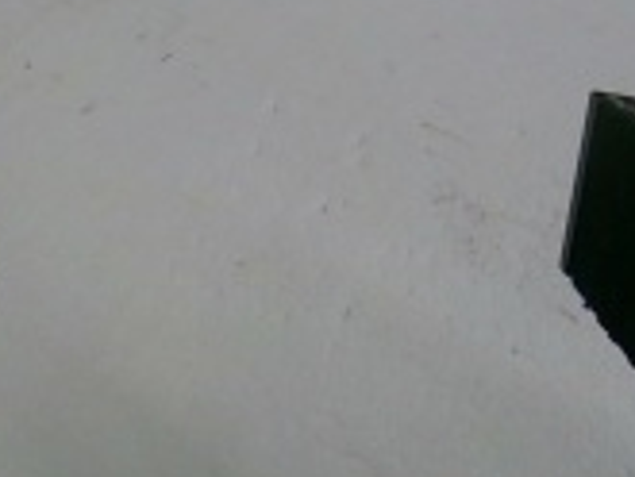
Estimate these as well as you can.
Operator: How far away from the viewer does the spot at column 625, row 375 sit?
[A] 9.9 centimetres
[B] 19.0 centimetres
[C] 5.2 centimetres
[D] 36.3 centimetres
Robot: [B] 19.0 centimetres
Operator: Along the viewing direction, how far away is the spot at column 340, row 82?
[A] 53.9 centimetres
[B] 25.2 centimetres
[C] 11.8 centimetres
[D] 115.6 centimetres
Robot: [B] 25.2 centimetres
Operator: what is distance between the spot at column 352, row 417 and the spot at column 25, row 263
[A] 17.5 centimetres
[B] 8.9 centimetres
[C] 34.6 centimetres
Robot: [B] 8.9 centimetres
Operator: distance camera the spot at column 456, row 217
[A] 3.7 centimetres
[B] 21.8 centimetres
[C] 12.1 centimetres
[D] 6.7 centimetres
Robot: [B] 21.8 centimetres
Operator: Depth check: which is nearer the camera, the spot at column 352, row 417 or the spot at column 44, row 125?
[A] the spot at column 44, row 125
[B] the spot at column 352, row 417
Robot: [B] the spot at column 352, row 417
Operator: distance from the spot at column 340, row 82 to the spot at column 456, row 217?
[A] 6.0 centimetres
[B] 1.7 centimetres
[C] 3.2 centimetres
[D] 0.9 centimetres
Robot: [A] 6.0 centimetres
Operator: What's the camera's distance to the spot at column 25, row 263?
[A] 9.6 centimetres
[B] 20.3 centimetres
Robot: [B] 20.3 centimetres
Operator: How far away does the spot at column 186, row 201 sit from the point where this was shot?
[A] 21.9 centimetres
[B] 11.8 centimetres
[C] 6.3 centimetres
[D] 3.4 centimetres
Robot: [A] 21.9 centimetres
